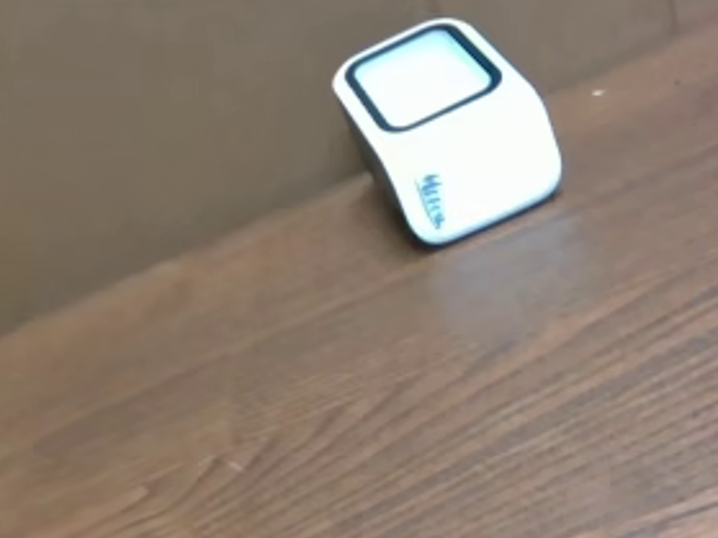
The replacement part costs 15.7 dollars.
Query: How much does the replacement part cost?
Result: The replacement part costs 15.7 dollars.
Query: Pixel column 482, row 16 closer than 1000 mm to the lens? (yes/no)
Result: yes
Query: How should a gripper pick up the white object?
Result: Grip it gently by its opposite sides and lift it straight up.
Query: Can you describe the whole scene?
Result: A single white plastic-looking object with a dark-rimmed top and some blue markings sits on a brown wood-grain surface. Behind it is a plain brown area. The picture is a bit blurry and tilted, and nothing else of note is in view.
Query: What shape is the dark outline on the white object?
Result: A rounded square
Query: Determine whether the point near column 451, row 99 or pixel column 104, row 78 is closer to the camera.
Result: the point near column 451, row 99
